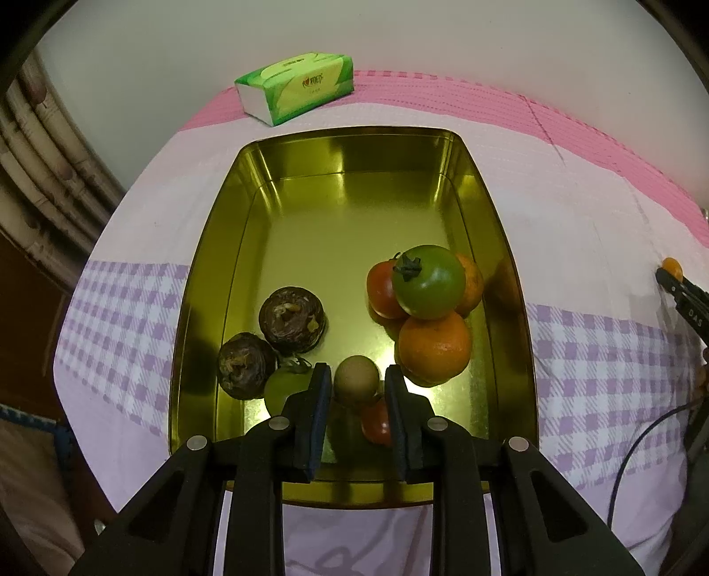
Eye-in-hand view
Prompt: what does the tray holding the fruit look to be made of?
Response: It looks like shiny gold-coloured metal.

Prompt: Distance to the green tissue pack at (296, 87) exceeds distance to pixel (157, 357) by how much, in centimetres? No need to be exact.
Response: 8

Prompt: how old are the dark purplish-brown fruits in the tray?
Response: Can't tell their age from a photo.

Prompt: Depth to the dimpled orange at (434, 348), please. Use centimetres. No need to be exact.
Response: 12

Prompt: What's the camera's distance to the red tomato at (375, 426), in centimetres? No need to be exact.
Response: 12

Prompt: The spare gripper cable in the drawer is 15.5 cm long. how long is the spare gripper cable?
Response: The spare gripper cable is 15.5 cm long.

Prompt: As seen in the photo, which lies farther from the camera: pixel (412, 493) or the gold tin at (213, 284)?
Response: gold tin at (213, 284)

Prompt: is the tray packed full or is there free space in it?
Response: free space left

